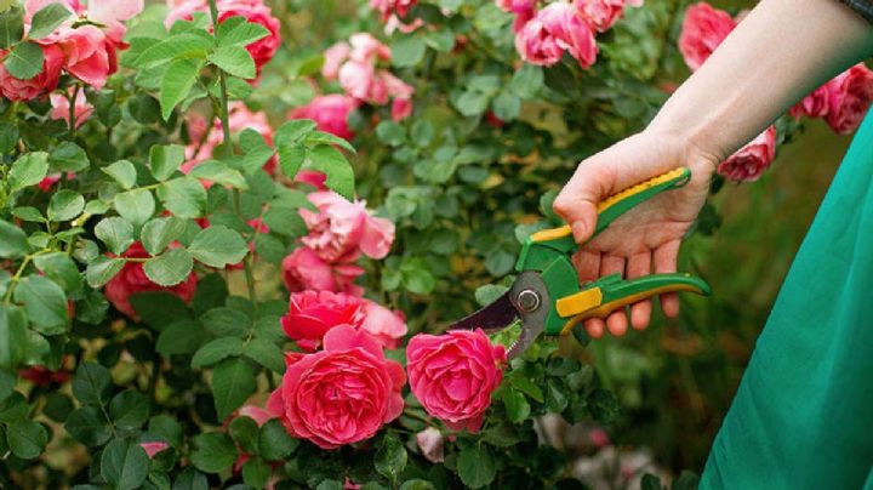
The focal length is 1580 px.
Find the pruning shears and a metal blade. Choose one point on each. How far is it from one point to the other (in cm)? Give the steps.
Pruning shears: at (559, 279), depth ≈ 106.6 cm
Metal blade: at (490, 315), depth ≈ 109.5 cm
Gap across the image ≈ 5.3 cm
Depth gap = 109.5 - 106.6 = 2.9 cm
Total distance = √(gap across the image² + depth gap²) = √(5.3² + 2.9²) = 6.0 cm
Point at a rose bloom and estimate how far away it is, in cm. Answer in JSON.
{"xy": [340, 391], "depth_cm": 107.4}
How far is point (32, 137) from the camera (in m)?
1.136
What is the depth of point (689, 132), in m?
1.067
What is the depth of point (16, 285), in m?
0.936
